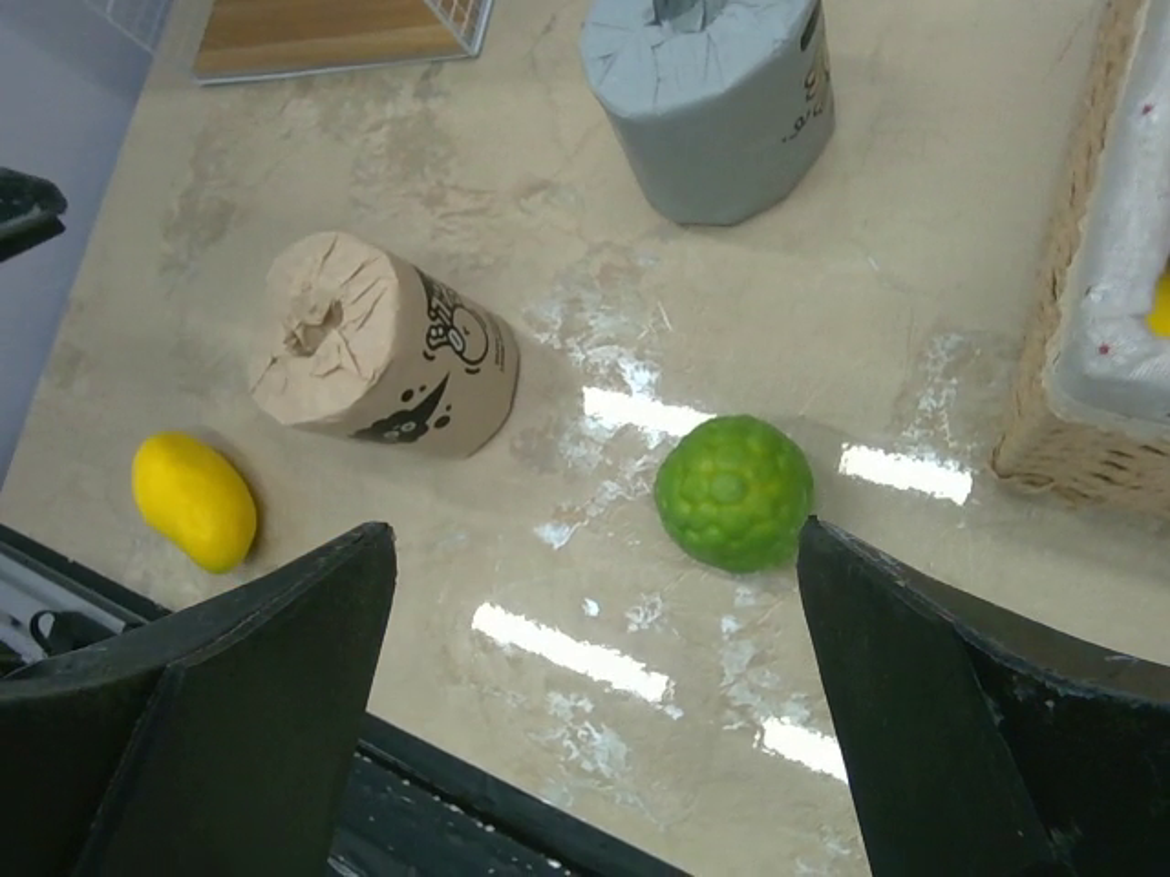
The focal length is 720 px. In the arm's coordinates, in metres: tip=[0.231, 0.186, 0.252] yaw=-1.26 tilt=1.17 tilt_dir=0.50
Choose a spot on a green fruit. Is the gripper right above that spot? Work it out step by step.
Green fruit: pixel (733, 488)
Where the gripper would land: (789, 596)
Offset right in the image ~ -0.008 m
Offset up in the image ~ 0.043 m
Image right, in the arm's axes = (cos(yaw), sin(yaw)) = (cos(-1.26), sin(-1.26)) = (0.306, -0.952)
Image up, in the arm's axes = (-sin(yaw), cos(yaw)) = (0.952, 0.306)
Move = offset right * image right + offset up * image up = -0.008 * (0.306, -0.952) + 0.043 * (0.952, 0.306) = (0.038, 0.021) m
Target = tip + move = (0.231, 0.186) + (0.038, 0.021) = (0.269, 0.207) m
Length of the move = sqrt(0.038**2 + 0.021**2) = 0.043 m
Lined up (within 0.02 m)? 0.043 >= 0.02, so no
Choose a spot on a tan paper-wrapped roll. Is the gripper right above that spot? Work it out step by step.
Tan paper-wrapped roll: pixel (379, 355)
Where the gripper would land: (789, 596)
Offset right in the image ~ -0.164 m
Offset up in the image ~ 0.110 m
Image right, in the arm's axes = (cos(yaw), sin(yaw)) = (cos(-1.26), sin(-1.26)) = (0.306, -0.952)
Image up, in the arm's axes = (-sin(yaw), cos(yaw)) = (0.952, 0.306)
Move = offset right * image right + offset up * image up = -0.164 * (0.306, -0.952) + 0.110 * (0.952, 0.306) = (0.055, 0.190) m
Target = tip + move = (0.231, 0.186) + (0.055, 0.190) = (0.286, 0.376) m
Length of the move = sqrt(0.055**2 + 0.190**2) = 0.198 m
Lined up (within 0.02 m)? 0.198 >= 0.02, so no
